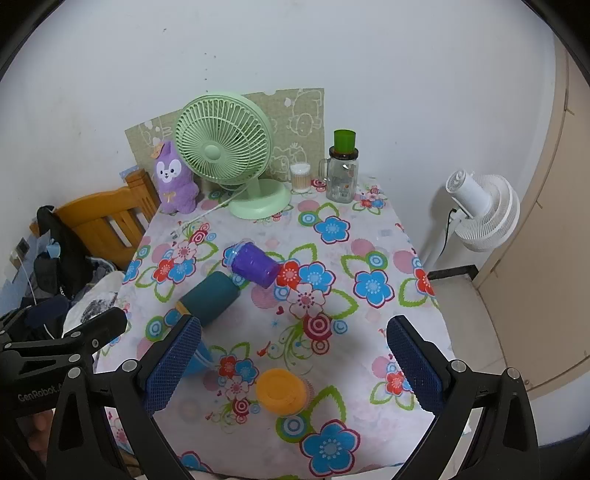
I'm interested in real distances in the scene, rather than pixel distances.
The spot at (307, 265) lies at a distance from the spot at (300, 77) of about 47.3 cm.
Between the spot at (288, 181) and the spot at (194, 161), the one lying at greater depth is the spot at (288, 181).
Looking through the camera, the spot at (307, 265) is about 46.0 cm away.
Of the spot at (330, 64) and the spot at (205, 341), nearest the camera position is the spot at (205, 341).
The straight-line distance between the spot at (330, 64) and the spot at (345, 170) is 29.6 cm.
